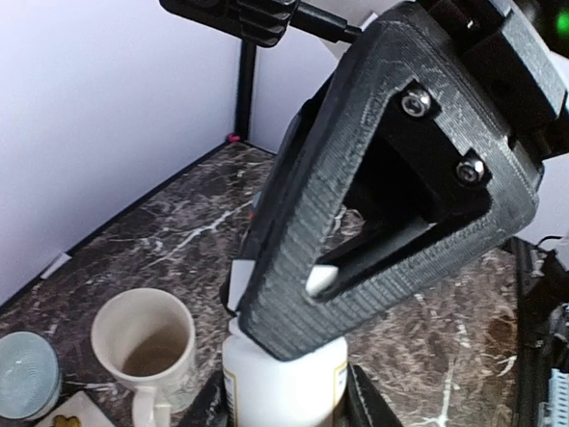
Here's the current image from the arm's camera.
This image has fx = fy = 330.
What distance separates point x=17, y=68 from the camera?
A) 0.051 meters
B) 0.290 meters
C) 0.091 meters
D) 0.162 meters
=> B)
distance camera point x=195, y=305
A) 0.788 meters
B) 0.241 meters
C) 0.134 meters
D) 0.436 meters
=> D)
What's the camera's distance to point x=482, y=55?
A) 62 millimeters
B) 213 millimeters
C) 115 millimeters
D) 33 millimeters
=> A)
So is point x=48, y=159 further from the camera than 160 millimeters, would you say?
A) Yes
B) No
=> A)
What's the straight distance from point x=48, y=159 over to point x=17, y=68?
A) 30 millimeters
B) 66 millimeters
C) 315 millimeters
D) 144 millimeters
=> D)
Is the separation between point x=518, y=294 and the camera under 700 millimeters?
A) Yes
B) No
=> A)
